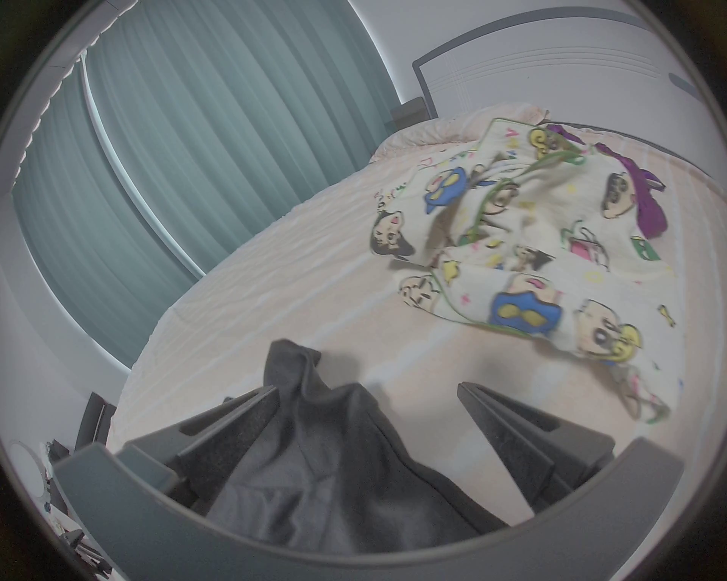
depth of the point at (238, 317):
32 centimetres
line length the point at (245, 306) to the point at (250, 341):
11 centimetres
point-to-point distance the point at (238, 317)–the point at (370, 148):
138 centimetres
